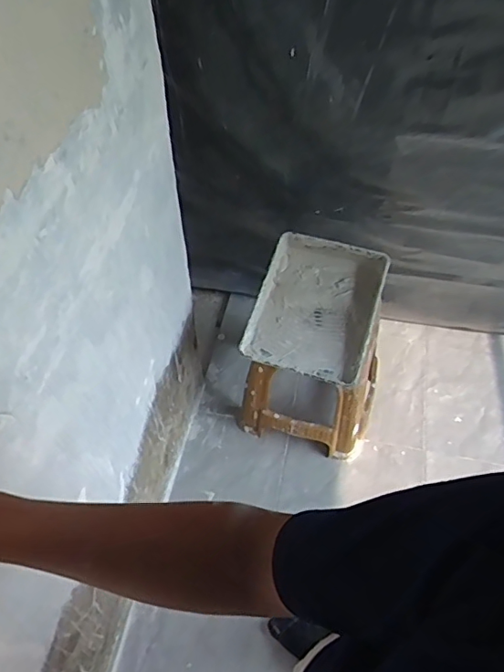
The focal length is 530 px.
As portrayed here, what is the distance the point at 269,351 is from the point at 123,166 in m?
0.537

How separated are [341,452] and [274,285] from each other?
1.675 feet

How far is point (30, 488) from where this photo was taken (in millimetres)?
678

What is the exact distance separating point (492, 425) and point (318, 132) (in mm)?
924

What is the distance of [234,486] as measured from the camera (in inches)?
54.77

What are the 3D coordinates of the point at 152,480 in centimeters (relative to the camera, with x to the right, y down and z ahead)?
(-23.9, 34.9, 126.7)

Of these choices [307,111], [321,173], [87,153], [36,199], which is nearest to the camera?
[36,199]

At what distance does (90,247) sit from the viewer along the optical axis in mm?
722

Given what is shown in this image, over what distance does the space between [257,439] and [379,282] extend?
574 millimetres

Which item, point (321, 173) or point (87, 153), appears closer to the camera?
point (87, 153)

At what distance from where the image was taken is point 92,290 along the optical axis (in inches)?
29.66

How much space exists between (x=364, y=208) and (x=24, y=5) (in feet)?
2.982

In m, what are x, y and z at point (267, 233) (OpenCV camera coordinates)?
(0.041, -0.279, 1.425)

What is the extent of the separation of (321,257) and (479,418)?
672 mm

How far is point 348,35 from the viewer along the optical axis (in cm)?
88.2

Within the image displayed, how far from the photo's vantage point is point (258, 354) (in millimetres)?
1167

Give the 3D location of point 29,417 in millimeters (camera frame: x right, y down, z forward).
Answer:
(-275, 101, 650)

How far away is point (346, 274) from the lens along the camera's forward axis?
1.211 metres

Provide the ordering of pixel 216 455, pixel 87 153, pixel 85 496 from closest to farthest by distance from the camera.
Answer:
pixel 87 153 < pixel 85 496 < pixel 216 455

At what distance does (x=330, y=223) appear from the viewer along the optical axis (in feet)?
4.381

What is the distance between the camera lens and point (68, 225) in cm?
65.3

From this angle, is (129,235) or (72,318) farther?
(129,235)

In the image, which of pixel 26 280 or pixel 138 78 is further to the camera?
pixel 138 78
